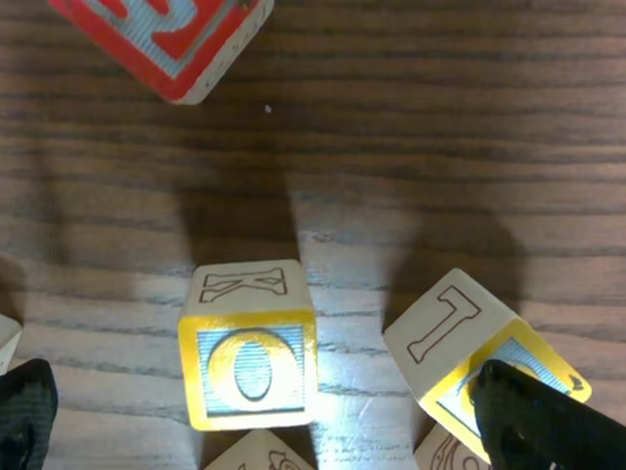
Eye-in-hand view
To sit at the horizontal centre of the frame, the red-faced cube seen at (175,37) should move right.
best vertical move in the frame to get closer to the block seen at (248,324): up
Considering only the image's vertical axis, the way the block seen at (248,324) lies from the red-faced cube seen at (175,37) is down.
